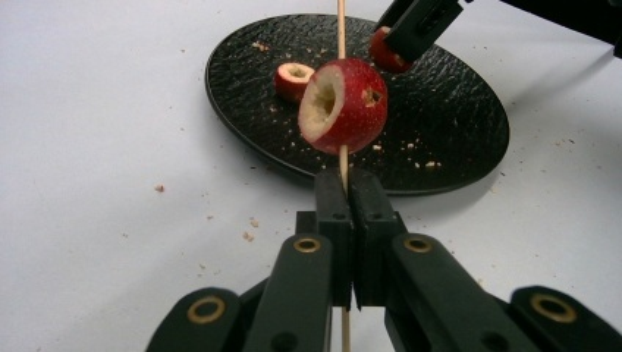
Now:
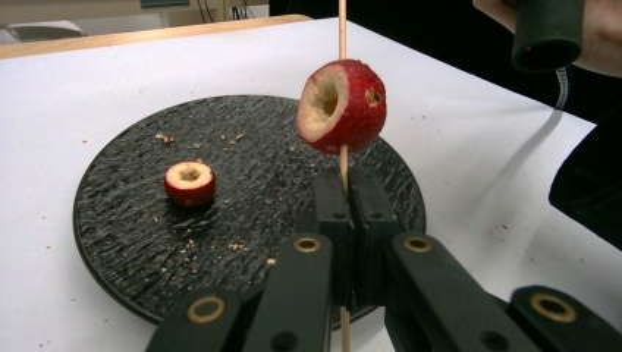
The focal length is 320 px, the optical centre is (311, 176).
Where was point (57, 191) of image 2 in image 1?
[174, 88]
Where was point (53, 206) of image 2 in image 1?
[174, 99]
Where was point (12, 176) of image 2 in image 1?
[133, 75]
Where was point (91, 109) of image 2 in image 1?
[179, 24]
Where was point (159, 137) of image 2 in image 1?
[255, 45]
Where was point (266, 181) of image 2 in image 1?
hidden
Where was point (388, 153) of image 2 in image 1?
[464, 70]
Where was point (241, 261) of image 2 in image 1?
hidden
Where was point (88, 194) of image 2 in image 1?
[215, 83]
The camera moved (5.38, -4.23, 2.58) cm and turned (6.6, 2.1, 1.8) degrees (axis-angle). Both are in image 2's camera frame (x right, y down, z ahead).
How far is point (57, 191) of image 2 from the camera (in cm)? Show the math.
In image 1: (174, 88)
Lens distortion: small
Without the rotation = (174, 88) rotated by (-6.6, -2.1, -1.8) degrees = (161, 130)
Shift in x = 161 - 57 = 104 px
Pixels from centre = 161 - 311 = -150 px
Depth = (focal length × move right - pixels from centre × move ahead) / shift = (320 × 5.38 - (-150) × 2.58) / 104 = (1721.6 - (-387)) / 104 = 2108.6 / 104 = 20.3 cm
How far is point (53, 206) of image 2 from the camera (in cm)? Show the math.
In image 1: (174, 99)
Lens distortion: small
Without the rotation = (174, 99) rotated by (-6.6, -2.1, -1.8) degrees = (161, 141)
Shift in x = 161 - 53 = 108 px
Pixels from centre = 161 - 311 = -150 px
Depth = (focal length × move right - pixels from centre × move ahead) / shift = (320 × 5.38 - (-150) × 2.58) / 108 = (1721.6 - (-387)) / 108 = 2108.6 / 108 = 19.5 cm
